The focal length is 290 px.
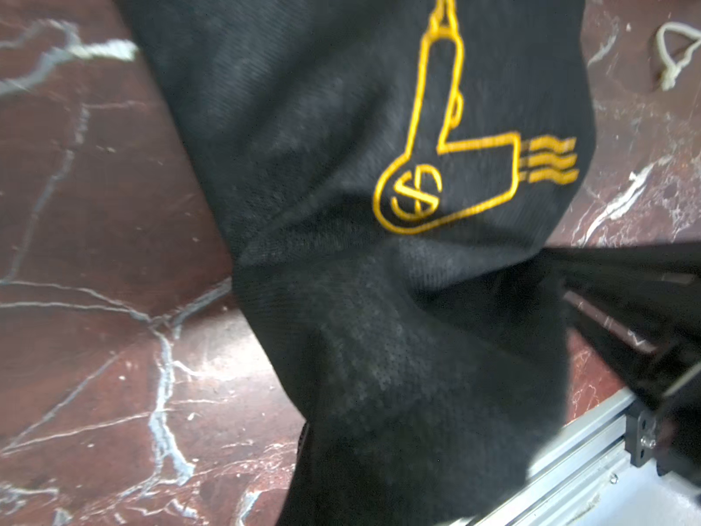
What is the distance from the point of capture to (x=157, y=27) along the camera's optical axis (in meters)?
0.106

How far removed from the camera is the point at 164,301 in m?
0.127

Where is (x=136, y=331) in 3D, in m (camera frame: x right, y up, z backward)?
(-0.096, -0.028, -0.124)

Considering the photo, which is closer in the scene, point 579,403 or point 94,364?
point 94,364

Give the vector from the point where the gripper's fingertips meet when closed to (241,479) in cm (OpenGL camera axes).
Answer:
(-5.3, -6.2, -6.3)

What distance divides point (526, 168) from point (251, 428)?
0.563ft

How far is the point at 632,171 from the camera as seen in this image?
25.6cm

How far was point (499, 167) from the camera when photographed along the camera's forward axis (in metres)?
0.111

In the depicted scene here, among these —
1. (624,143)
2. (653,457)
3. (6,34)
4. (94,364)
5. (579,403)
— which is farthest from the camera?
(653,457)

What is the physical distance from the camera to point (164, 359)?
131 mm

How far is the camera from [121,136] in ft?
0.360

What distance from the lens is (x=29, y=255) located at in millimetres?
104

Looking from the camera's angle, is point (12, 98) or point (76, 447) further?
point (76, 447)

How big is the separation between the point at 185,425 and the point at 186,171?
0.115 m

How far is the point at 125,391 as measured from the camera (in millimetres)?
127

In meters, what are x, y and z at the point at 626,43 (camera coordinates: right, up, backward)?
(0.195, 0.146, -0.224)

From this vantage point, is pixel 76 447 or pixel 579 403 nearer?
pixel 76 447

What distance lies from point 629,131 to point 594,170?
45 millimetres

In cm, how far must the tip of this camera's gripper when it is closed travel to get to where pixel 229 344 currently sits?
7.2

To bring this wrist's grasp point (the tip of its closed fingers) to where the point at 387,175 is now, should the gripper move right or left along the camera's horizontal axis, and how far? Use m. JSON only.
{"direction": "right", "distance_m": 0.020}

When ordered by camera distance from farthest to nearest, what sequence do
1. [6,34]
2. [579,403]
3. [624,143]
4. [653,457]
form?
1. [653,457]
2. [579,403]
3. [624,143]
4. [6,34]

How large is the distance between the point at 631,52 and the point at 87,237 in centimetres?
35.7

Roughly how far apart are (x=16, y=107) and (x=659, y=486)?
0.643 metres

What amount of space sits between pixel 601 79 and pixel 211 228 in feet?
0.907

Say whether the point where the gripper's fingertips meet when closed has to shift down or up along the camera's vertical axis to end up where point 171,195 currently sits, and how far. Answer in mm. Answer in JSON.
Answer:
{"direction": "up", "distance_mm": 77}

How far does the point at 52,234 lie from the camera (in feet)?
0.347

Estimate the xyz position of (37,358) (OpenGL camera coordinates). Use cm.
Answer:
(-12.8, -3.7, -11.1)
